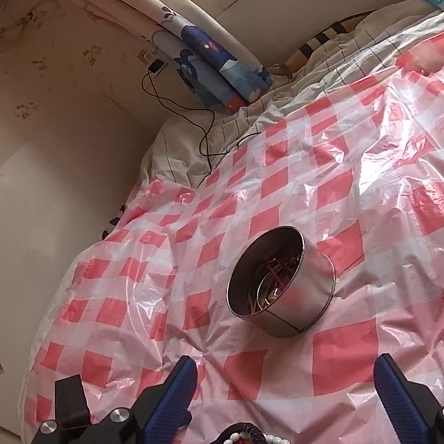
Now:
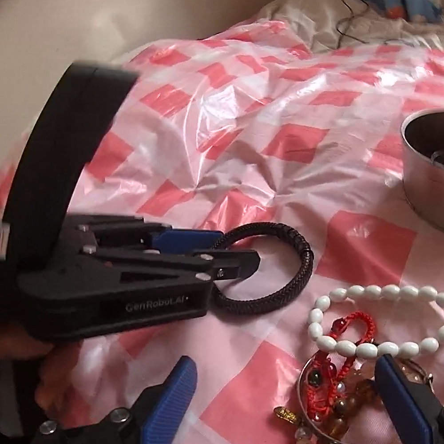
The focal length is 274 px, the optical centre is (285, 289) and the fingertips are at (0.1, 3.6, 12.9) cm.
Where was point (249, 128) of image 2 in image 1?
[170, 310]
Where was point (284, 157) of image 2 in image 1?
[195, 326]
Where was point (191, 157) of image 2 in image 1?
[148, 346]
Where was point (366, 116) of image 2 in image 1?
[227, 263]
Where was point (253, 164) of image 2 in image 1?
[182, 338]
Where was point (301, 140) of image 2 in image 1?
[199, 309]
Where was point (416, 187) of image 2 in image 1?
[256, 320]
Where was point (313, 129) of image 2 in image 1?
[202, 295]
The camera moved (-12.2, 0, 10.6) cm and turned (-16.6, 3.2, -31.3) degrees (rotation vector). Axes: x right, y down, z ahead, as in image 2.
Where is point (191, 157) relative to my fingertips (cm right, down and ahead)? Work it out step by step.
Same point in image 1: (148, 346)
Lens distortion: too large to triangulate
Depth: about 27.8 cm
Right of the camera: about -11.0 cm
Down from the camera: about -15.4 cm
Offset = (right, down, depth) - fingertips = (-11.0, -15.4, 27.8) - (0.1, 3.6, 12.9) = (-11.1, -19.0, 14.9) cm
If I closed now, would that point be between the fingertips? no
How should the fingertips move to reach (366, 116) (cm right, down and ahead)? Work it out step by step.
Same point in image 1: (227, 263)
Lens distortion: too large to triangulate
Depth: about 23.1 cm
Right of the camera: about 8.2 cm
Down from the camera: about -17.7 cm
Offset = (right, down, depth) - fingertips = (8.2, -17.7, 23.1) - (0.1, 3.6, 12.9) = (8.1, -21.3, 10.2) cm
If I closed now, would that point be between the fingertips? no
